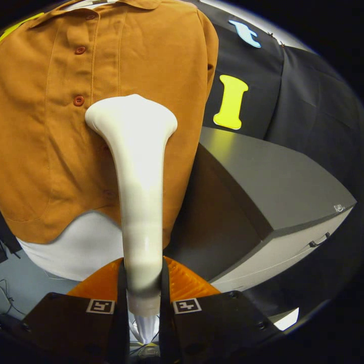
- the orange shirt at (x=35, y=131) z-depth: 14.6 centimetres
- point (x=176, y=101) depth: 19.0 centimetres
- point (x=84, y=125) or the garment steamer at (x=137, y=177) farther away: point (x=84, y=125)
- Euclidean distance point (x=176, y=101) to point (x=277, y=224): 19.0 centimetres
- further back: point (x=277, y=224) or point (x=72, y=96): point (x=72, y=96)
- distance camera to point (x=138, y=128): 13.5 centimetres
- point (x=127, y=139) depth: 12.9 centimetres
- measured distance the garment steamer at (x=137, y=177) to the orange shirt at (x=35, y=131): 17.6 centimetres
